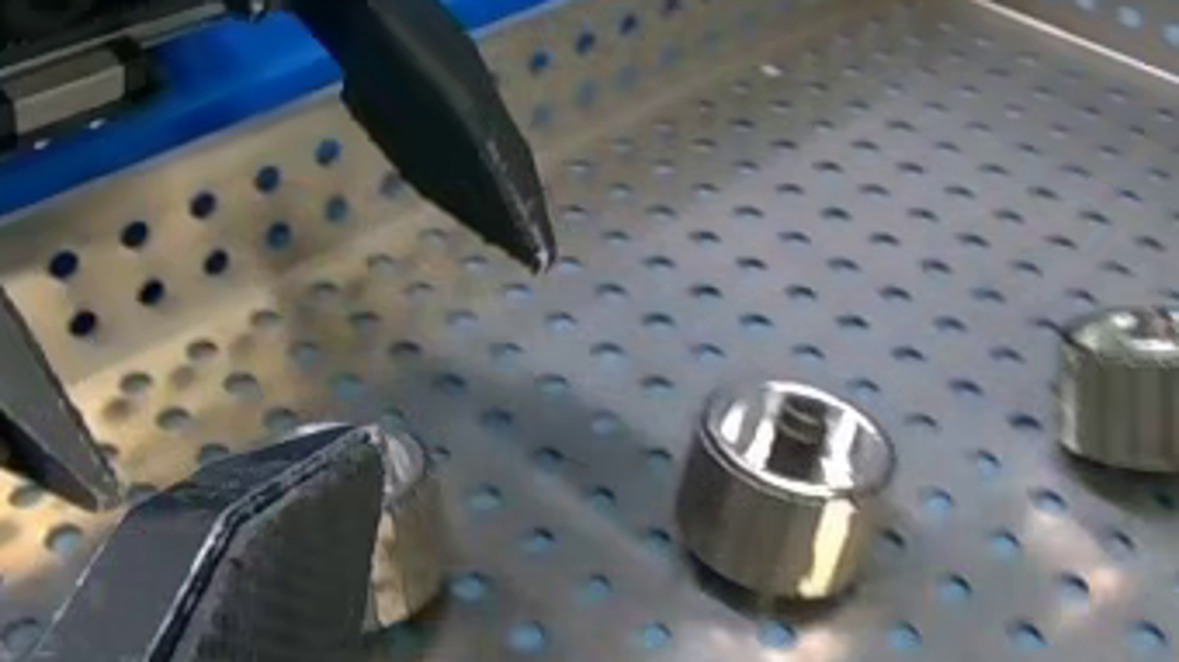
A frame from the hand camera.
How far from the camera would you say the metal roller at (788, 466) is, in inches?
The camera is 9.0 in from the metal roller at (788, 466).
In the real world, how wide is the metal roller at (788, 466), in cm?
Approximately 3.2 cm.
